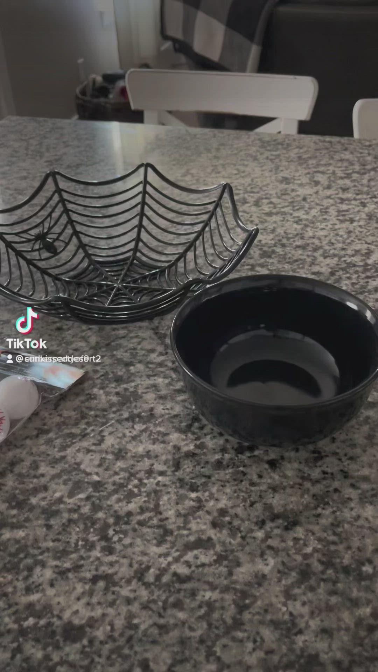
the wicker basket at x=105, y=109 distance to camera	318 cm.
measured depth of the white wooden chair at x=223, y=95	175 cm.
